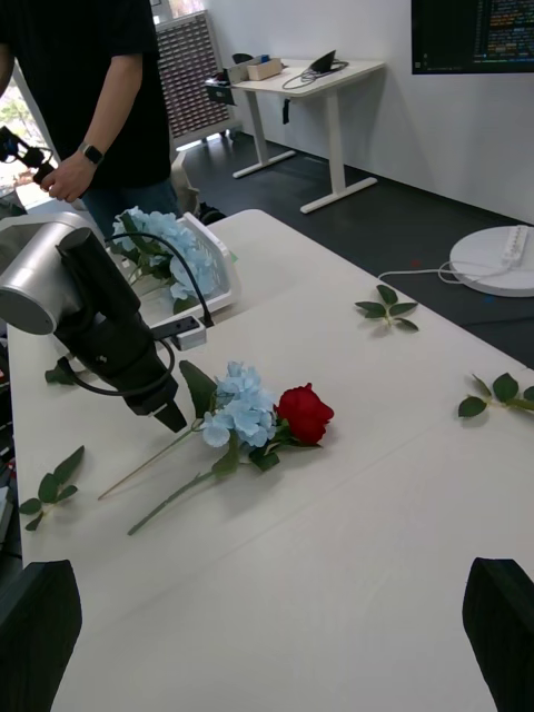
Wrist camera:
Measured from the camera, is the surface at (122, 495) farther than the surface at (354, 599)? Write 1 for yes and 0 for no. 1
Measured from the camera, is the surface at (63, 227) farther than the surface at (240, 139)? Write 1 for yes and 0 for no. 0
Measured from the camera, is the surface at (484, 377) farther than the surface at (57, 181)? Write 1 for yes and 0 for no. 0
